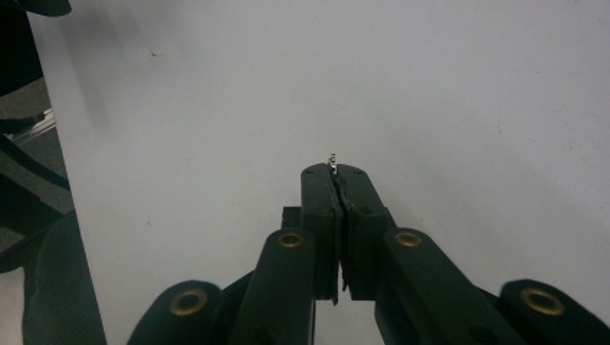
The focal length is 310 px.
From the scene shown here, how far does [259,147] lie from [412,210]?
88 millimetres

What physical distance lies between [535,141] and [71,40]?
333 mm

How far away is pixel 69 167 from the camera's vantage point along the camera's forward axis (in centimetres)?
19.6

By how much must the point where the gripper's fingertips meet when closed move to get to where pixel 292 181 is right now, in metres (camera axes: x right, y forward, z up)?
(-0.015, 0.053, 0.001)

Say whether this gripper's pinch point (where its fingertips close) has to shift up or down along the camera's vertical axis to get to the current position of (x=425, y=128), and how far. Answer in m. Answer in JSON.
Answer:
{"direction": "up", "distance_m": 0.030}

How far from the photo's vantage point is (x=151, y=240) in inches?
6.49

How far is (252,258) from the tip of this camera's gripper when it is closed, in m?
0.06

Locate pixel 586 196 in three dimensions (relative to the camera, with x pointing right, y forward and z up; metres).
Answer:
(0.125, 0.138, -0.011)

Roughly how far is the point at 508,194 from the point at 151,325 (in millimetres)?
152

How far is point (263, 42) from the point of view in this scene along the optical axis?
21.3cm

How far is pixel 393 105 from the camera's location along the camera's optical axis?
17.4cm

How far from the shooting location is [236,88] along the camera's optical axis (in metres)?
0.20

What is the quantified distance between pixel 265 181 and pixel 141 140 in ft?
0.29

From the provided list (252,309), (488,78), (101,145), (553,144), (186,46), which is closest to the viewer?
(252,309)

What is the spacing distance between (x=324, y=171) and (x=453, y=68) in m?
0.12

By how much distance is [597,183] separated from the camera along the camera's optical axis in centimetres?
13.9

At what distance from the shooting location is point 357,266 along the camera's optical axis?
0.254 ft

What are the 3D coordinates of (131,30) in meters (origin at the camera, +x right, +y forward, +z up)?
(-0.137, 0.246, 0.112)

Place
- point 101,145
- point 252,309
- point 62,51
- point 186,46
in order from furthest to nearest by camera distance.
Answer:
point 62,51, point 186,46, point 101,145, point 252,309

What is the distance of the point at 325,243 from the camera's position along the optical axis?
0.08 meters

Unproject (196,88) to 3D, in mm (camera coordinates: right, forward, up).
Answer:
(-71, 206, 55)

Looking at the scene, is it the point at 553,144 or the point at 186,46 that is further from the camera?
the point at 186,46

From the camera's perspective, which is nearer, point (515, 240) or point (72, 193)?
point (515, 240)

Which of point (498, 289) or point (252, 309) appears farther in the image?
point (498, 289)

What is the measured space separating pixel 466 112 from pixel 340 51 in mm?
85

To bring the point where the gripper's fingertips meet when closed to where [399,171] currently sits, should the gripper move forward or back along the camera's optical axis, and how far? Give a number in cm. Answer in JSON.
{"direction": "forward", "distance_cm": 4.5}

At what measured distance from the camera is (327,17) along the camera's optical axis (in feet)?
0.70
